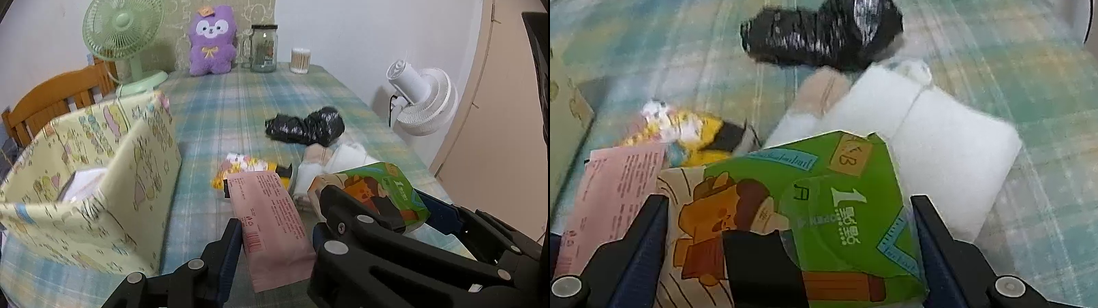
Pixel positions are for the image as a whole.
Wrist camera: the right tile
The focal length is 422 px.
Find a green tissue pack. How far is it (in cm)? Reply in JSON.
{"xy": [791, 208], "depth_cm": 10.3}
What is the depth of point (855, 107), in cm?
20.1
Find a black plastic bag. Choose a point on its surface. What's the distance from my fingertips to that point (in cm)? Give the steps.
Where the fingertips would meet: at (791, 212), depth ≈ 12.9 cm
Black plastic bag: at (825, 30), depth ≈ 25.8 cm
Ahead = object depth − fingertip depth = 25.8 − 12.9 = 12.9 cm
Right of the fingertips ≈ 2.2 cm
Down from the fingertips ≈ -7.7 cm
Straight-line distance = √(ahead² + right² + down²) = √(12.9² + 2.2² + (-7.7)²) = 15.2 cm
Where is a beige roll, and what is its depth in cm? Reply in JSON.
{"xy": [818, 92], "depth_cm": 22.7}
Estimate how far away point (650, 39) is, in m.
0.347
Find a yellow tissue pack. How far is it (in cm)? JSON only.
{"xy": [689, 129], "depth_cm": 21.8}
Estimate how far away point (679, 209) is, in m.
0.109
